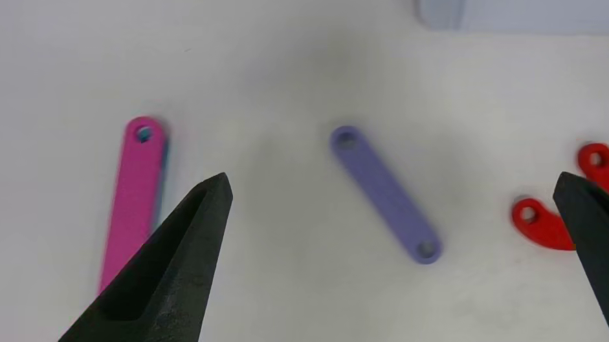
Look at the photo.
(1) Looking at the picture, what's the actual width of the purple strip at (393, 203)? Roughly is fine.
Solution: about 2 centimetres
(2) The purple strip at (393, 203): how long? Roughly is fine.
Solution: about 9 centimetres
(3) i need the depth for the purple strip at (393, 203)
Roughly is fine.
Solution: about 22 centimetres
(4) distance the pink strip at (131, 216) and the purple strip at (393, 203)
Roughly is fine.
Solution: about 13 centimetres
